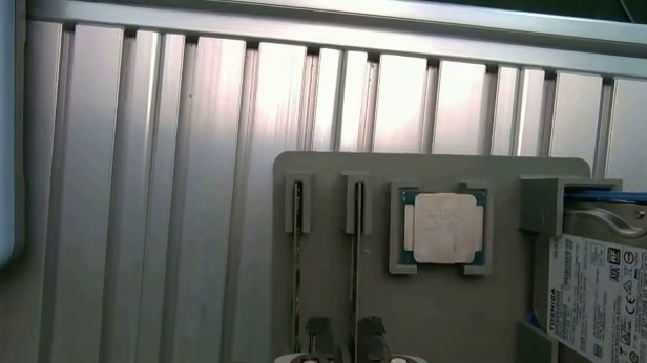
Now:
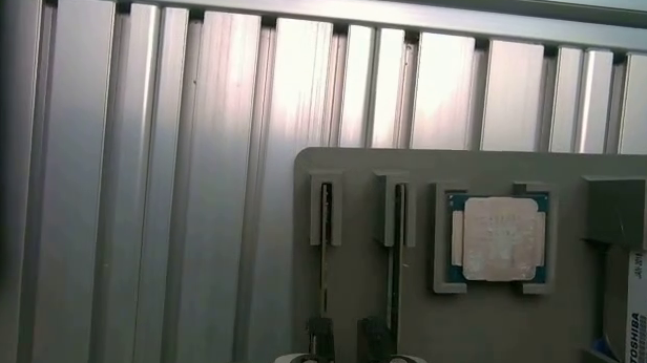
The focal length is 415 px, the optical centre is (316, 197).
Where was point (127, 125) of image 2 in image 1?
[133, 132]
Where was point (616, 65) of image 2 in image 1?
[549, 81]
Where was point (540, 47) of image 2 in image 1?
[482, 66]
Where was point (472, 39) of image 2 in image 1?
[424, 59]
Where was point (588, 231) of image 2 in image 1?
[521, 221]
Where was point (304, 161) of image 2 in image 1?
[281, 162]
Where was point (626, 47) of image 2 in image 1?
[555, 66]
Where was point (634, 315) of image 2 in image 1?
[552, 290]
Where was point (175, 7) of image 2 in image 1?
[174, 34]
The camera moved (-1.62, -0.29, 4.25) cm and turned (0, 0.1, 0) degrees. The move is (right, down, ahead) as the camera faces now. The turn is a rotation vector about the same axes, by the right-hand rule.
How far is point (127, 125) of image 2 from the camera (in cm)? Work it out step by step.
In image 1: (133, 132)
Lens distortion: small
Corrected for the turn = (133, 132) rotated by (0, -0.1, 0) degrees = (132, 132)
Shift in y = 132 - 125 = 7 px, too small to triangulate
Depth by eye ≈ 22.6 cm
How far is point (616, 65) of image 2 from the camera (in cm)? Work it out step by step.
In image 1: (549, 81)
Lens distortion: small
Corrected for the turn = (549, 81) rotated by (0, -0.1, 0) degrees = (548, 81)
Shift in x = 548 - 616 = -68 px
Pixels from centre = 548 - 316 = 232 px
Depth = (focal length · move right - pixels from centre · move ahead) / shift = (415 · (-1.62) - 232 · 4.25) / (-68) = (-672.3 - 986) / (-68) = -1658.3 / (-68) = 24.4 cm
